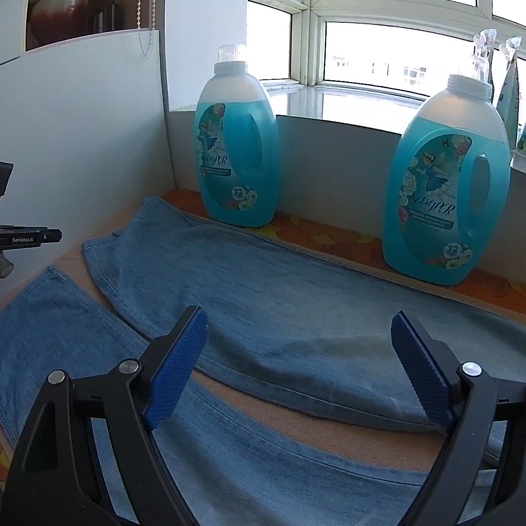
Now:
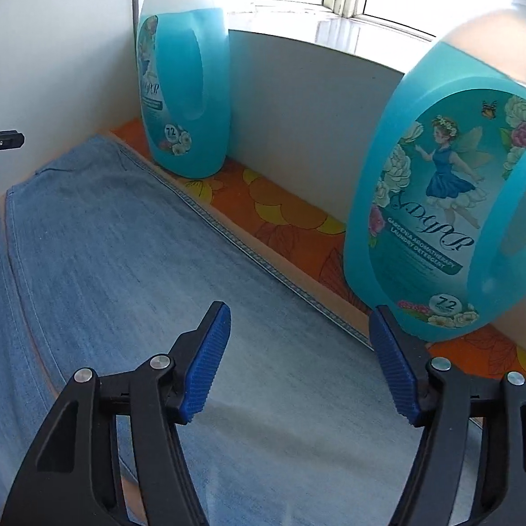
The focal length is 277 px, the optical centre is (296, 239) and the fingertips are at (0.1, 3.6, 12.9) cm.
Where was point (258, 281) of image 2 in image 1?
[341, 274]
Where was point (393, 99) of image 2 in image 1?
[398, 149]
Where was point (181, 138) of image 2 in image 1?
[248, 196]
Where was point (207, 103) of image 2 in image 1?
[267, 169]
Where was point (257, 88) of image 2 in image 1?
[298, 155]
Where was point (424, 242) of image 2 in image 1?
[431, 216]
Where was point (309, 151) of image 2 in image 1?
[341, 192]
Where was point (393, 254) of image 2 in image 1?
[416, 230]
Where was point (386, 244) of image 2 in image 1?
[411, 226]
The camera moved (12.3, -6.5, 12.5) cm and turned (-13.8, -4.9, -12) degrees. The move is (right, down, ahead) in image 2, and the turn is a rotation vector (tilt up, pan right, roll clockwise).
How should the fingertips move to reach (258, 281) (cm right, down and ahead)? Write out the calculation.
Same point in image 1: (341, 274)
Lens distortion: small
Without the rotation = (341, 274) rotated by (13.8, 4.9, 12) degrees = (364, 219)
Disparity in x = 364 - 258 = 106 px
Pixels from centre = 364 - 296 = 68 px
Depth = (focal length × move right - pixels from centre × move ahead) / disparity = (277 × 12.3 - 68 × 12.5) / 106 = (3407.1 - 850) / 106 = 2557.1 / 106 = 24.1 cm
Right of the camera = (x - centre x) × depth / focal length = (258 - 296) × 24.1 / 277 = -3.3 cm
Down from the camera = (y - centre y) × depth / focal length = (281 - 239) × 24.1 / 277 = 3.7 cm
From the fingertips = (right, down, depth) - fingertips = (-3.3, 3.7, 24.1) - (0.1, 3.6, 12.9) = (-3.4, 0.1, 11.2) cm
If I closed now, would that point be between the fingertips? no
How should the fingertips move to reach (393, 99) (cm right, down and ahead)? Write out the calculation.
Same point in image 1: (398, 149)
Lens distortion: too large to triangulate
Depth ≈ 14.7 cm
Right of the camera ≈ 6.0 cm
Down from the camera ≈ -8.6 cm
From the fingertips = (right, down, depth) - fingertips = (6.0, -8.6, 14.7) - (0.1, 3.6, 12.9) = (5.9, -12.2, 1.8) cm
If I closed now, would that point be between the fingertips? no
